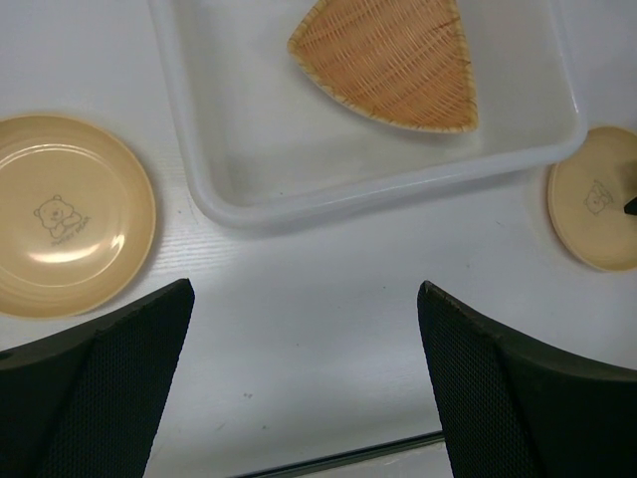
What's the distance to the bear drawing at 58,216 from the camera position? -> 39 centimeters
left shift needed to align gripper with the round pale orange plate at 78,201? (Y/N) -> Y
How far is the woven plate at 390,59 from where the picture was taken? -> 45 centimeters
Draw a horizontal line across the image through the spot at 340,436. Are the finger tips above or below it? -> above
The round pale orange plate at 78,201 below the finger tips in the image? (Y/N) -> N
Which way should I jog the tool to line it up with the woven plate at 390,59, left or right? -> right
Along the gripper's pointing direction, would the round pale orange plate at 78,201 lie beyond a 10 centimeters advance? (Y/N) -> Y
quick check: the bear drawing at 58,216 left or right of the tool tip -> left
